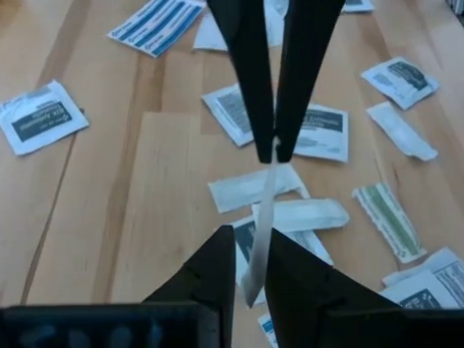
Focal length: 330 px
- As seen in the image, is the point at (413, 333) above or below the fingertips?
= below
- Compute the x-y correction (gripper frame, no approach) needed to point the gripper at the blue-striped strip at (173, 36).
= 2.1 inches left, then 3.2 inches up
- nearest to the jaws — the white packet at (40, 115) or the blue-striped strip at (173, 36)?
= white packet
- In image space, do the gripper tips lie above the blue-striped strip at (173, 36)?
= no
